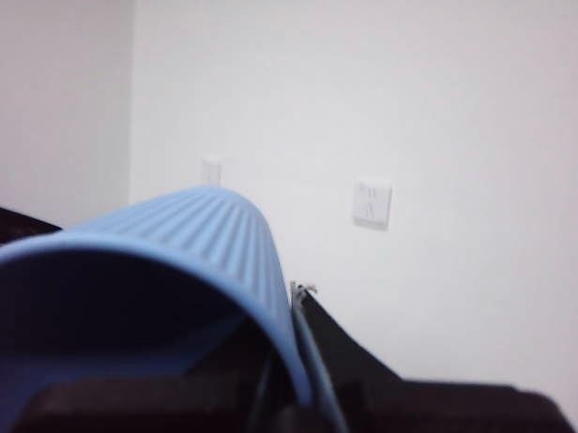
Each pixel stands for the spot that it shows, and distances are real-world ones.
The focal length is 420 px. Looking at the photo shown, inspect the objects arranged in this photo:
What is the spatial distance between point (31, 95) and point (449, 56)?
960 mm

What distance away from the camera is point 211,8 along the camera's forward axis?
40.33 inches

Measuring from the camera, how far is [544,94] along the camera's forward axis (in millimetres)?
689

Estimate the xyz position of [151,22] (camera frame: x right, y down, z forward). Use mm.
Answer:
(-363, -515, 1126)

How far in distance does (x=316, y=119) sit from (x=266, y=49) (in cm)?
20.7

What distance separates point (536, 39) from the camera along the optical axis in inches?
26.99

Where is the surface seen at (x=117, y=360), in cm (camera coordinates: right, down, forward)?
(-5.7, 4.8, 14.2)

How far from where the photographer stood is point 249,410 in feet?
0.227

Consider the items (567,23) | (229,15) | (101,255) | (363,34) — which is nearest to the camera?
(101,255)

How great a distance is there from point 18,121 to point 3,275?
1.138 m

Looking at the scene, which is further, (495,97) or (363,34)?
(363,34)

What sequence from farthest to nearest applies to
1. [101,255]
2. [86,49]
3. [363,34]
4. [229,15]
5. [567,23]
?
[86,49]
[229,15]
[363,34]
[567,23]
[101,255]

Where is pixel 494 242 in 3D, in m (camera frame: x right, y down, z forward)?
(0.368, 0.046, 0.757)

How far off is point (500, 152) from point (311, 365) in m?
0.752

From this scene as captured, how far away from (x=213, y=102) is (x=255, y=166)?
20.0 centimetres

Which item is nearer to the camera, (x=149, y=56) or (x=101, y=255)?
(x=101, y=255)

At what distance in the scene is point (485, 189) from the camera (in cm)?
75.4

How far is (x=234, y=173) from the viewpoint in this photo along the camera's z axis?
3.482ft

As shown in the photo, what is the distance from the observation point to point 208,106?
42.18 inches

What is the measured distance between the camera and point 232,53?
39.89 inches

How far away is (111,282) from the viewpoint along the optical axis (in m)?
0.152

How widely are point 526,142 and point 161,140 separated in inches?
34.76
